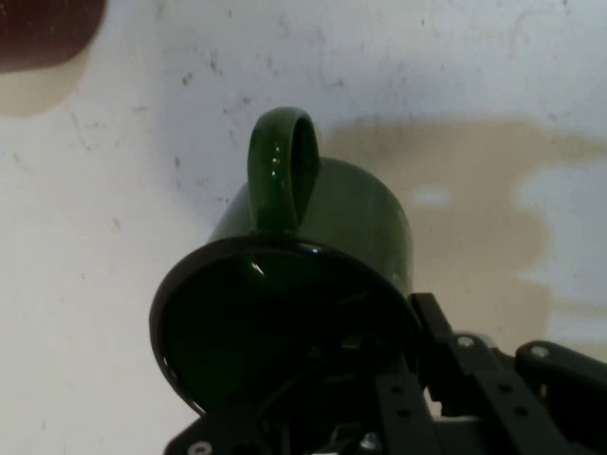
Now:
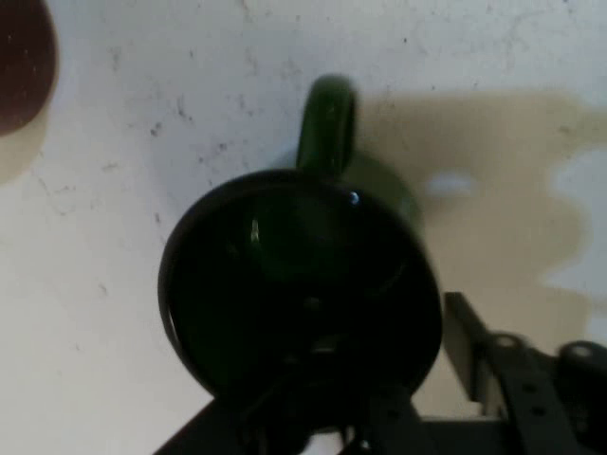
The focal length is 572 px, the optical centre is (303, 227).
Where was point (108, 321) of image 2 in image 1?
[116, 255]
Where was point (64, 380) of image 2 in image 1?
[65, 309]
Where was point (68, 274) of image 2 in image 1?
[85, 206]
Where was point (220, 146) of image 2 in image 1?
[244, 100]
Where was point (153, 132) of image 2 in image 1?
[184, 81]
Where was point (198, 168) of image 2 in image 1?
[221, 118]
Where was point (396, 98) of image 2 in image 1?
[409, 73]
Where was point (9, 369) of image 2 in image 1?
[14, 293]
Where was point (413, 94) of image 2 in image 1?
[424, 71]
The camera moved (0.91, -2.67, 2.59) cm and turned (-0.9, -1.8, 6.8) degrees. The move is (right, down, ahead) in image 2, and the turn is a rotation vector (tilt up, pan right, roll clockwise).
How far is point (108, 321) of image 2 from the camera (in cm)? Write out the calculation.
In image 1: (116, 255)
Lens distortion: small
Corrected for the turn = (116, 255) rotated by (0.9, 1.8, -6.8) degrees = (140, 266)
Shift in y = 266 - 321 = -55 px
Pixels from centre = 266 - 227 = 39 px
Depth = (focal length * move down - pixels from centre * move ahead) / shift = (572 * (-2.67) - 39 * 2.59) / (-55) = (-1527.24 - 101.01) / (-55) = -1628.25 / (-55) = 29.6 cm
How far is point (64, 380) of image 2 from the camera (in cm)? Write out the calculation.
In image 1: (65, 309)
Lens distortion: small
Corrected for the turn = (65, 309) rotated by (0.9, 1.8, -6.8) degrees = (97, 325)
Shift in y = 325 - 380 = -55 px
Pixels from centre = 325 - 227 = 98 px
Depth = (focal length * move down - pixels from centre * move ahead) / shift = (572 * (-2.67) - 98 * 2.59) / (-55) = (-1527.24 - 253.82) / (-55) = -1781.06 / (-55) = 32.4 cm
